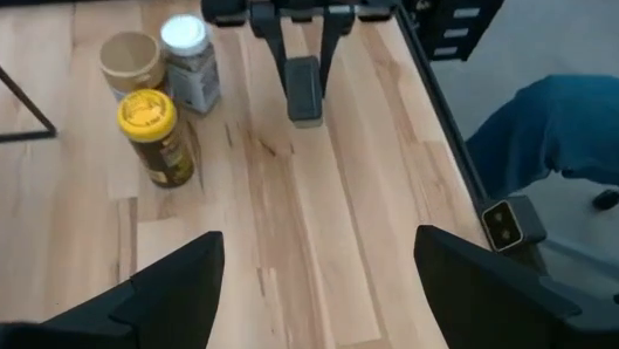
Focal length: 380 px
What's the camera depth reading for the white-lidded jar at x=185, y=36?
(A) 235mm
(B) 579mm
(C) 369mm
(D) 911mm
(C) 369mm

With the gripper opened to 20mm, will the yellow-lidded jar at x=146, y=114 fit between the fingers?
(A) Yes
(B) No
(B) No

